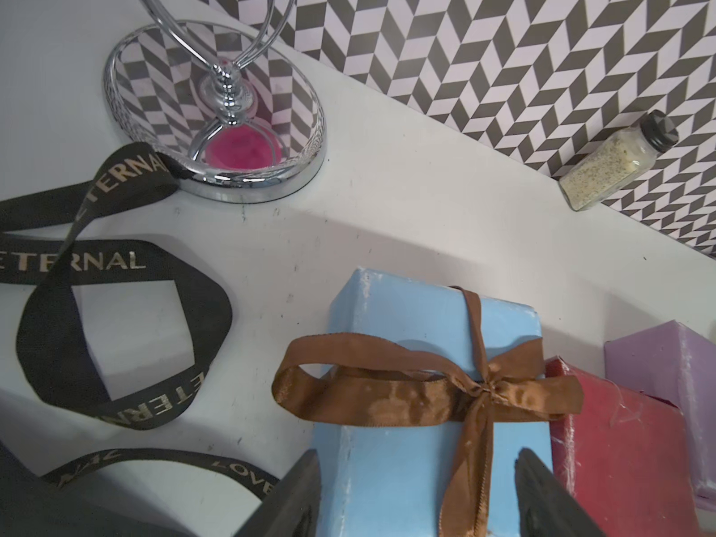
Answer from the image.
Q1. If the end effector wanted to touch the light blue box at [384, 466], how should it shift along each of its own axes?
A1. The fingertips need to go 0.5 centimeters left, 5.1 centimeters down and 2.8 centimeters forward.

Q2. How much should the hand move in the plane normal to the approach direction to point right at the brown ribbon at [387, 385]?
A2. In the gripper's own frame, pointing the fingers straight at the brown ribbon at [387, 385] calls for a shift of 0.3 centimeters left and 2.2 centimeters down.

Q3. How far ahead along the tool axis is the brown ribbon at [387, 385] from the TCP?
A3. Approx. 4.8 centimeters.

